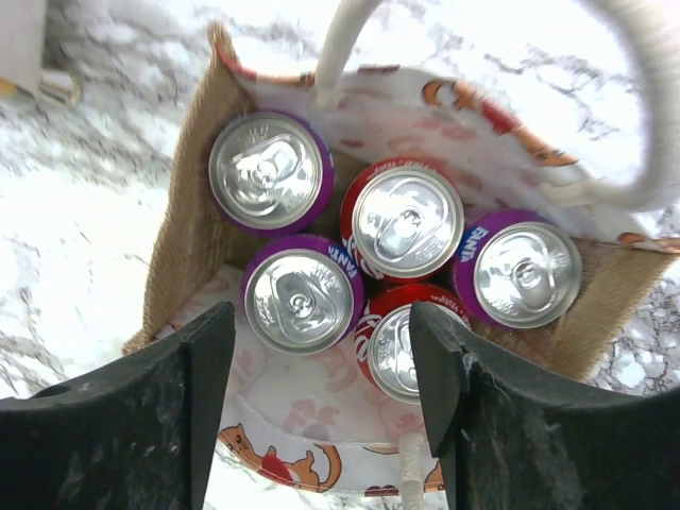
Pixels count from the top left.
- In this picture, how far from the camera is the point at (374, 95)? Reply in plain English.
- Close to 179 millimeters.
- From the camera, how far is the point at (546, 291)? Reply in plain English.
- Looks like 210 millimeters.
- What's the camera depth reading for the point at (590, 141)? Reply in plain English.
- Somewhere near 310 millimeters.
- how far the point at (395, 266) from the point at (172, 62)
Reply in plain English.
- Straight line: 229 millimeters.
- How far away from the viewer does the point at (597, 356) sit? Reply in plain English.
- Approximately 172 millimeters.
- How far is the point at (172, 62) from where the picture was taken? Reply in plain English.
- That's 301 millimeters.
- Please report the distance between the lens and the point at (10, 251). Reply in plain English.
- Estimated at 319 millimeters.
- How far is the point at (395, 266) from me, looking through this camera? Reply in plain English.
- 206 millimeters or so.
